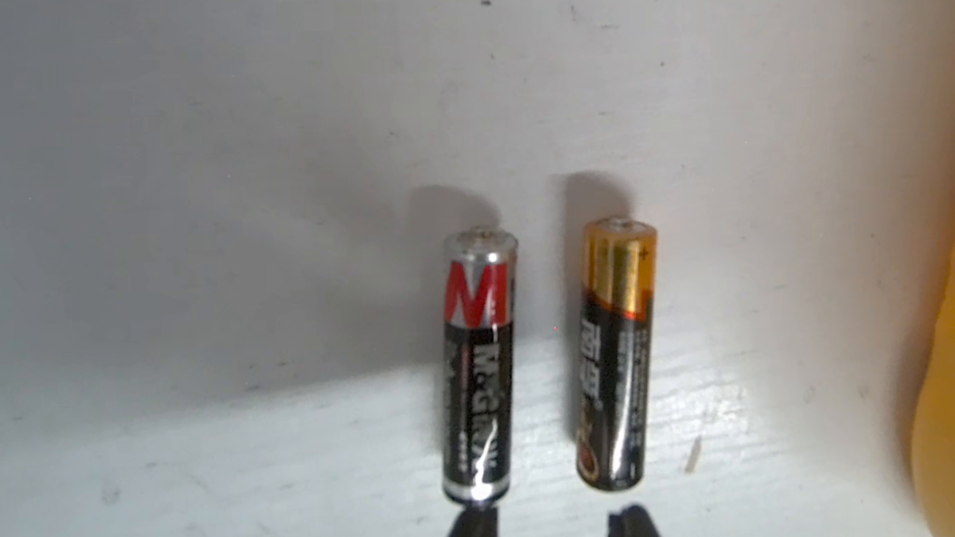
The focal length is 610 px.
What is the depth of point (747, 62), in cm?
12.0
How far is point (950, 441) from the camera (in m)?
0.124
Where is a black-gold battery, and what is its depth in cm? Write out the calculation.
Position in the image: (616, 240)
Opposite edges: (607, 490), (621, 217)
Span in pixels = sqrt((621 - 607)^2 + (490 - 217)^2) = 273 px
Actual span ≈ 5.0 cm
Depth = focal length * actual span / span in pixels = 610 * 5.0 / 273 = 11.2 cm
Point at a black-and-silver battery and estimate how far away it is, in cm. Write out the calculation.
Position in the image: (484, 248)
Opposite edges: (445, 365), (512, 366)
Span in pixels = sqrt((512 - 445)^2 + (366 - 365)^2) = 67 px
Actual span ≈ 1.2 cm
Depth = focal length * actual span / span in pixels = 610 * 1.2 / 67 = 10.9 cm
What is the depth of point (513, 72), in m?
0.113
